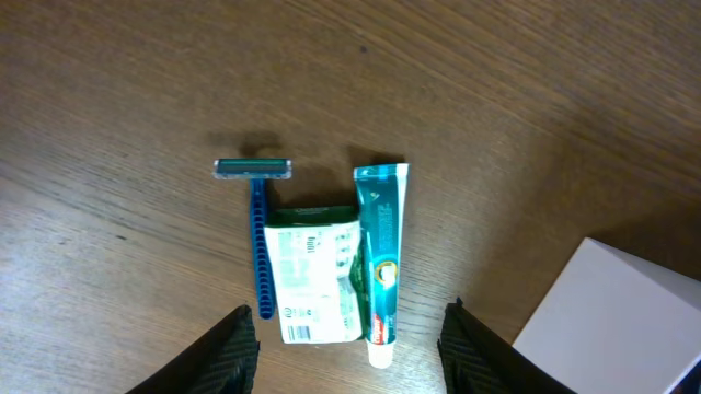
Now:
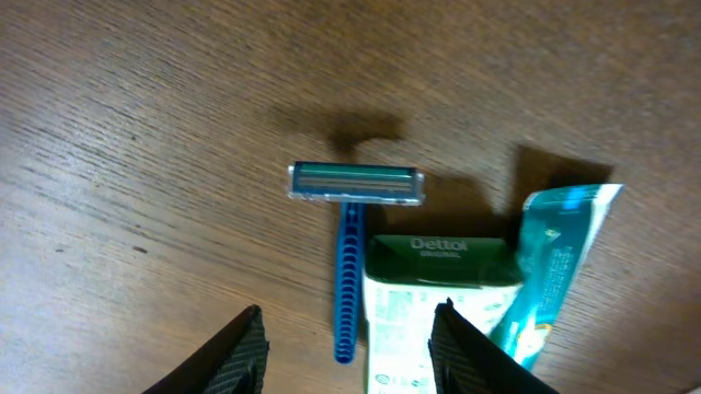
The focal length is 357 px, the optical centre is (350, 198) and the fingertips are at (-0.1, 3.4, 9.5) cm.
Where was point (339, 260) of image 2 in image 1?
[253, 227]
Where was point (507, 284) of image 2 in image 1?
[347, 221]
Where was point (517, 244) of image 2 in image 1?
[358, 206]
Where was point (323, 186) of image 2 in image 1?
[234, 169]
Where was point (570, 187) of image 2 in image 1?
[378, 166]
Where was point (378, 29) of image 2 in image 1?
[259, 87]
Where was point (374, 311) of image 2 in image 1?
[272, 252]
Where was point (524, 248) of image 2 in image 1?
[361, 207]
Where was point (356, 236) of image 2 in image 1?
[261, 209]
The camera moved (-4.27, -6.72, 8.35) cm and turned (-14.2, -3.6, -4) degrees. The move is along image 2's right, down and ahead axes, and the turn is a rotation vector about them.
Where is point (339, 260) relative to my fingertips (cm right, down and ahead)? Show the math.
In image 1: (253, 227)
Lens distortion: small
With the camera's turn undone = (253, 227) rotated by (14.2, 3.6, 4) degrees = (277, 132)
Shift in y = 132 - 260 = -128 px
Pixels from centre = 132 - 198 = -66 px
Depth = (focal length × move down - pixels from centre × move ahead) / shift = (357 × (-6.72) - (-66) × 8.35) / (-128) = (-2399.04 - (-551.1)) / (-128) = -1847.94 / (-128) = 14.4 cm
Right of the camera = (x - centre x) × depth / focal length = (339 - 350) × 14.4 / 357 = -0.4 cm
Down from the camera = (y - centre y) × depth / focal length = (260 - 198) × 14.4 / 357 = 2.5 cm
Offset = (right, down, depth) - fingertips = (-0.4, 2.5, 14.4) - (-0.1, 3.4, 9.5) = (-0.3, -0.9, 4.9) cm
Would the fingertips close on that exact spot? no
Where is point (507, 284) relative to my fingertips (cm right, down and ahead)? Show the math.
In image 1: (347, 221)
Lens distortion: small
With the camera's turn undone = (347, 221) rotated by (14.2, 3.6, 4) degrees = (371, 132)
Shift in y = 132 - 284 = -152 px
Pixels from centre = 132 - 198 = -66 px
Depth = (focal length × move down - pixels from centre × move ahead) / shift = (357 × (-6.72) - (-66) × 8.35) / (-152) = (-2399.04 - (-551.1)) / (-152) = -1847.94 / (-152) = 12.2 cm
Right of the camera = (x - centre x) × depth / focal length = (507 - 350) × 12.2 / 357 = 5.4 cm
Down from the camera = (y - centre y) × depth / focal length = (284 - 198) × 12.2 / 357 = 2.9 cm
Offset = (right, down, depth) - fingertips = (5.4, 2.9, 12.2) - (-0.1, 3.4, 9.5) = (5.5, -0.5, 2.7) cm
Would the fingertips close on that exact spot? no
